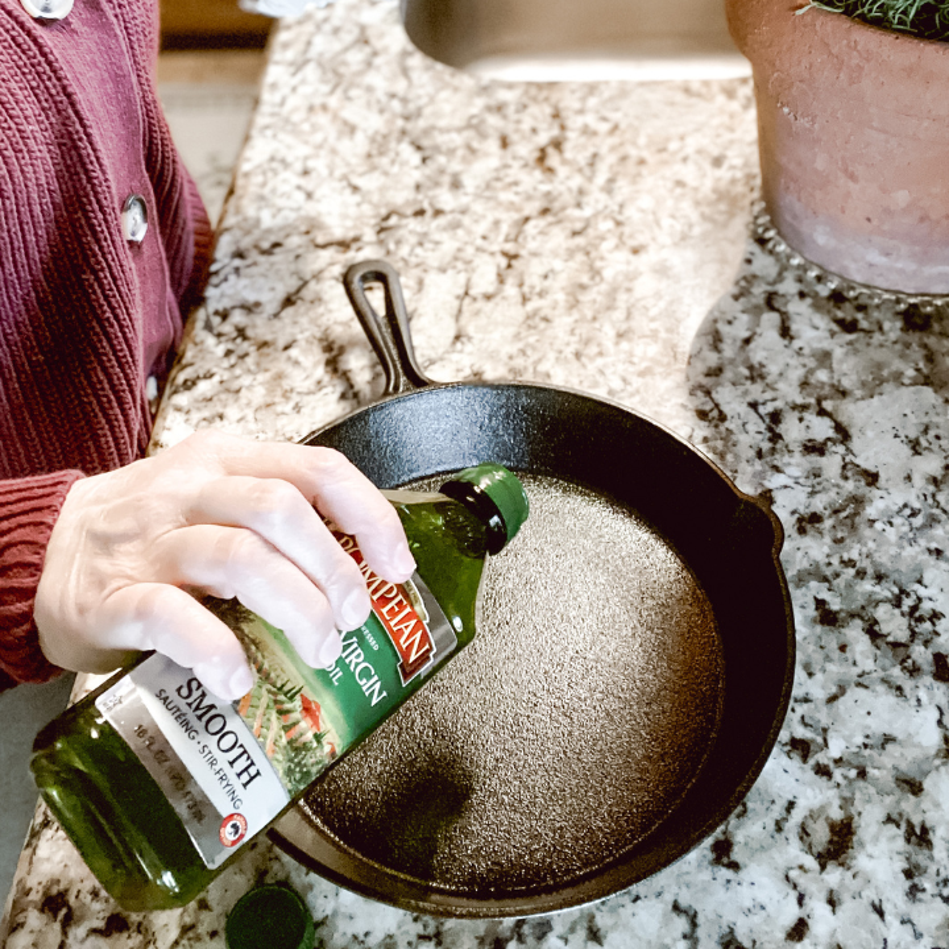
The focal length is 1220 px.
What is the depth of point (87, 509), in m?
0.50
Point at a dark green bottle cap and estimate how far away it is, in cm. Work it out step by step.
Location: (497, 496)
Endpoints: (476, 465), (519, 529)
Size in pixels = √((519 − 476)² + (529 − 465)²) = 77 px
Actual size ≈ 3.2 cm
Depth = focal length × actual size / size in pixels = 1220 × 3.2 / 77 = 50.7 cm
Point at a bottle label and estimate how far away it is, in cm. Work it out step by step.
Location: (276, 712)
Endpoints: (154, 778), (444, 617)
Size in pixels = √((444 − 154)² + (778 − 617)²) = 332 px
Actual size ≈ 12.2 cm
Depth = focal length × actual size / size in pixels = 1220 × 12.2 / 332 = 44.8 cm
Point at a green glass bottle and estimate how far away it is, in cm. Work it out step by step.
Location: (284, 733)
Endpoints: (78, 848), (525, 508)
Size in pixels = √((525 − 78)² + (848 − 508)²) = 562 px
Actual size ≈ 20.8 cm
Depth = focal length × actual size / size in pixels = 1220 × 20.8 / 562 = 45.2 cm
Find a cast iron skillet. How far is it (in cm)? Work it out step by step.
Location: (530, 741)
Endpoints: (525, 915), (593, 398)
Size in pixels = √((593 − 525)² + (915 − 398)²) = 521 px
Actual size ≈ 23.3 cm
Depth = focal length × actual size / size in pixels = 1220 × 23.3 / 521 = 54.6 cm
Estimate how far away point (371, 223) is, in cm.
73.1
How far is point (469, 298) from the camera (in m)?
0.69
